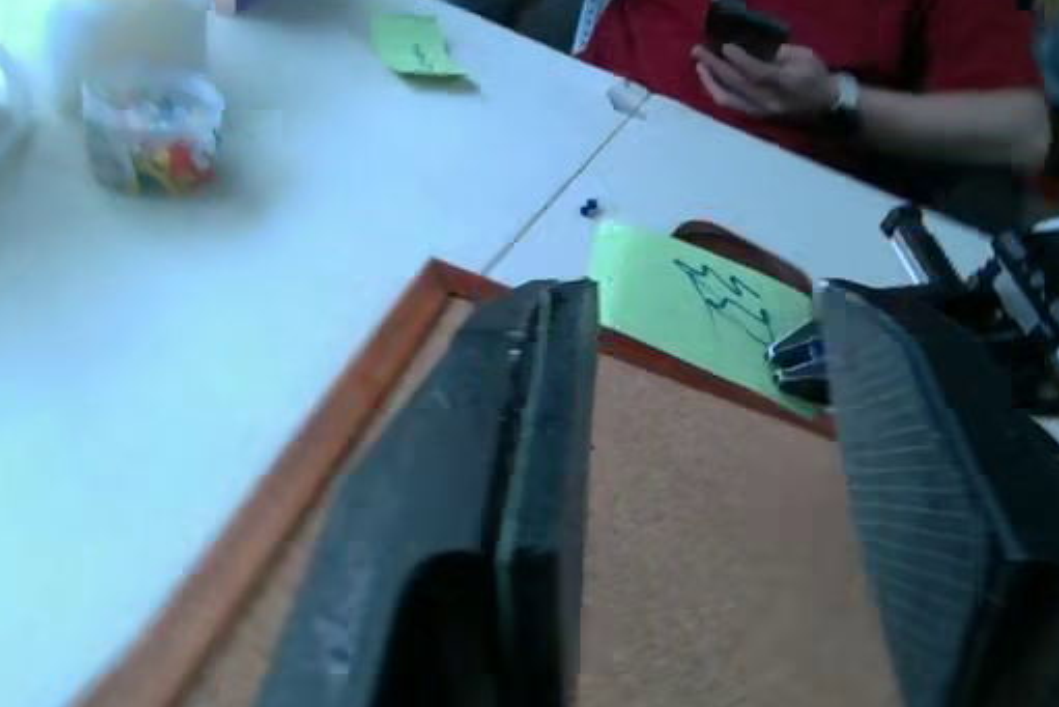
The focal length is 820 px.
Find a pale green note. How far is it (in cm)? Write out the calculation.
Pixel: (409, 40)
Edges: (374, 46), (446, 46)
Span in the image = 446 - 374 = 72 px
True span ~ 5.5 cm
Depth = focal length * true span / span in the image = 820 * 5.5 / 72 = 62.6 cm
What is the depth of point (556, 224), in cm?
45.9
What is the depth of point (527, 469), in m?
0.064
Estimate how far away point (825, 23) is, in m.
0.890
